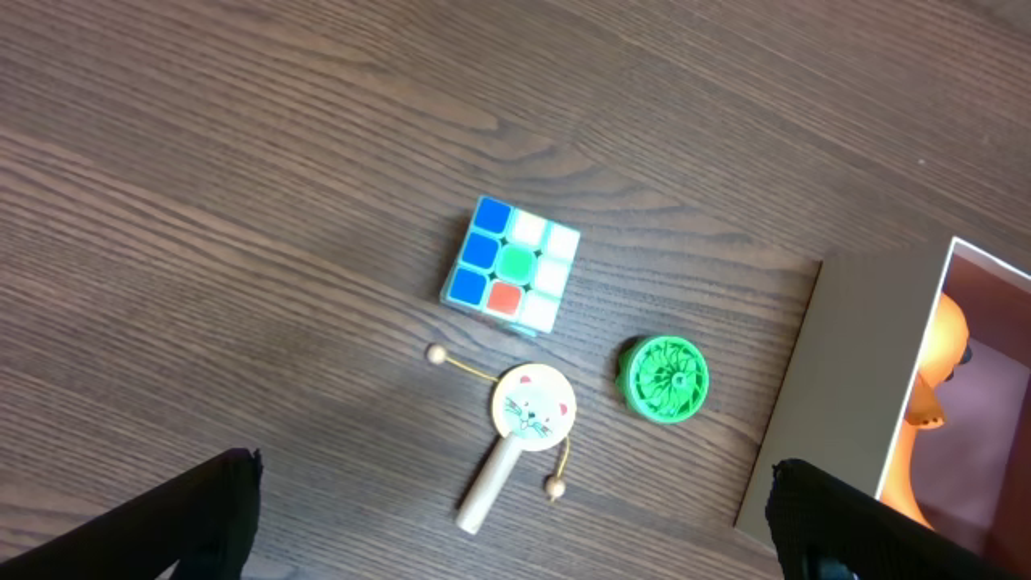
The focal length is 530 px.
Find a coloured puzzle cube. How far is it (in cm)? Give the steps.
Pixel: (513, 265)
Edge pixels: (494, 318), (533, 214)
Apparent size = sqrt((533 - 494)**2 + (318 - 214)**2) = 111 px
Real size ~ 5.6 cm
Depth = focal length * real size / apparent size = 530 * 5.6 / 111 = 26.7 cm
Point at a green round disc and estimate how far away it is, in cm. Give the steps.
Pixel: (664, 371)
Edge pixels: (617, 379), (708, 379)
Apparent size = 708 - 617 = 91 px
Real size ~ 5.5 cm
Depth = focal length * real size / apparent size = 530 * 5.5 / 91 = 32.0 cm
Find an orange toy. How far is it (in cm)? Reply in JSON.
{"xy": [943, 352], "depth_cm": 29.9}
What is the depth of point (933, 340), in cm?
30.0
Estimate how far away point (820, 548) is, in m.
0.08
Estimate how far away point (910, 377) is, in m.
0.27
